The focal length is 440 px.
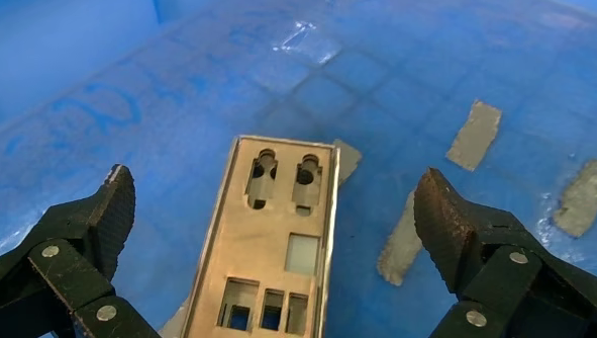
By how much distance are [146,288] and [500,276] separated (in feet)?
0.438

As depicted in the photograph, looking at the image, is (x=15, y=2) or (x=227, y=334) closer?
(x=227, y=334)

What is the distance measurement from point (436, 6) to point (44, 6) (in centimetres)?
24.9

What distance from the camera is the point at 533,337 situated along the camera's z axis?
11.3cm

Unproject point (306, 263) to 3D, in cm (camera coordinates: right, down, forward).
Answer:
(0.3, 3.5, 16.6)

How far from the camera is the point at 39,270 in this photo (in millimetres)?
95

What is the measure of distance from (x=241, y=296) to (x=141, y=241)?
60 mm

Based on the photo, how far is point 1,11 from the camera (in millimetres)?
199

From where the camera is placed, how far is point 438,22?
301 millimetres

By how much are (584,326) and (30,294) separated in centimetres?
12.4

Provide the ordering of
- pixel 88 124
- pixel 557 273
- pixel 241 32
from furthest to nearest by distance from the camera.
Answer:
1. pixel 241 32
2. pixel 88 124
3. pixel 557 273

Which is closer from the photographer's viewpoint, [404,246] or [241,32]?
[404,246]

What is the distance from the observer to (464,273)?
133 mm

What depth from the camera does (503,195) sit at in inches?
8.42

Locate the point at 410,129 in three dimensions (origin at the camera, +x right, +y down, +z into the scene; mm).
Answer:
(59, -21, 239)

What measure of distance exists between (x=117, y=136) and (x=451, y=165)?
0.566ft

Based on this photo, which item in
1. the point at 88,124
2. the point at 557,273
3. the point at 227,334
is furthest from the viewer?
the point at 88,124

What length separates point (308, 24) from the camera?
0.968 feet

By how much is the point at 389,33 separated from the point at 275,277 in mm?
194

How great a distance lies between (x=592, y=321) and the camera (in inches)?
3.98

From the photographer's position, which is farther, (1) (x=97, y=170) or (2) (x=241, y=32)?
(2) (x=241, y=32)

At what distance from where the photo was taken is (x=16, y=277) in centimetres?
9.9

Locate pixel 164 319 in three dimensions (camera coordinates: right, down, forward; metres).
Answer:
(-0.053, 0.059, 0.170)
